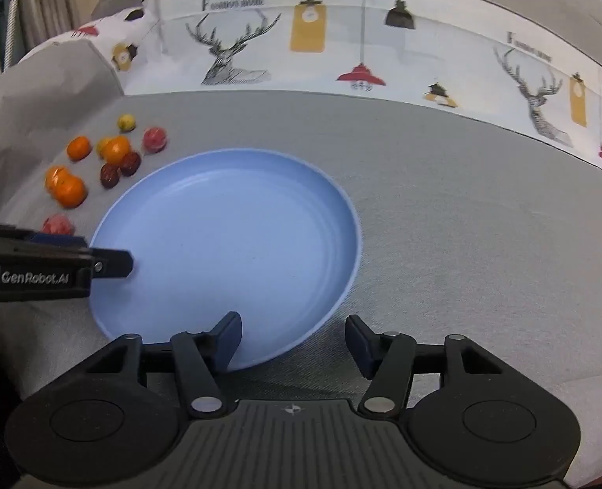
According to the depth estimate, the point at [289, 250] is 8 in from the camera.
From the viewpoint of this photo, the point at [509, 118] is 16 in away.
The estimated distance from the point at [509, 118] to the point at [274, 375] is 22 in.
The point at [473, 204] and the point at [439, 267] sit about 4 in from each other.
